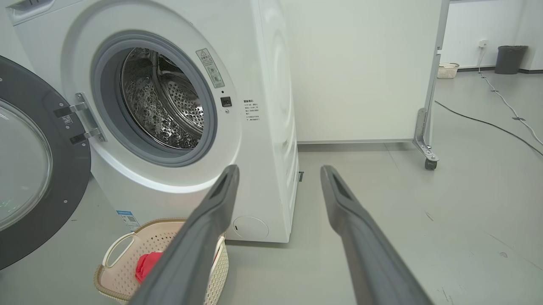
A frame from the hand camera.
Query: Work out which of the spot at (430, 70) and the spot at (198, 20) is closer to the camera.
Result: the spot at (198, 20)
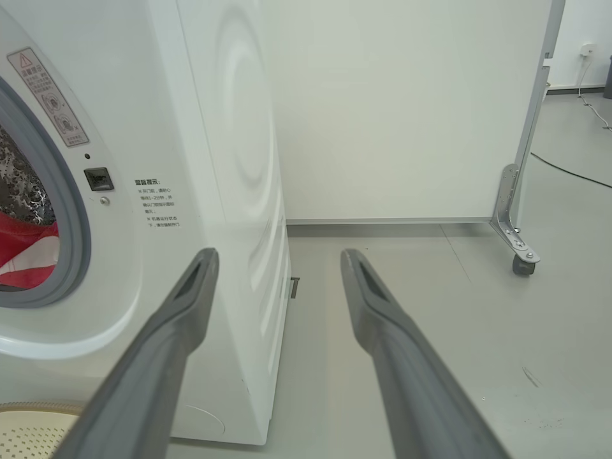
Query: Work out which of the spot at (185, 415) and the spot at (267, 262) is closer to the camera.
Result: the spot at (185, 415)
